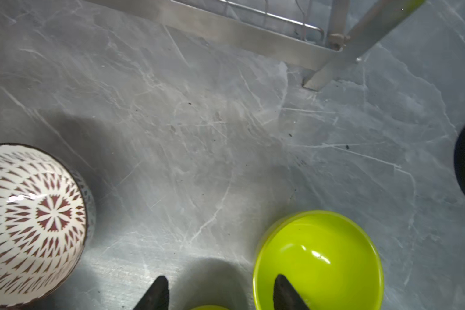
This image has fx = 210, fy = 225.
[request] One statement says the lime-green bowl seen at [316, 248] is right of the image centre; another says it is left. Which should be accepted, the second or the first?
Options: the second | the first
[reply] the first
[request] Is the pixel column number of the red-white patterned bowl seen at [11, 215] higher than that of the image's centre column?
Options: no | yes
[reply] no
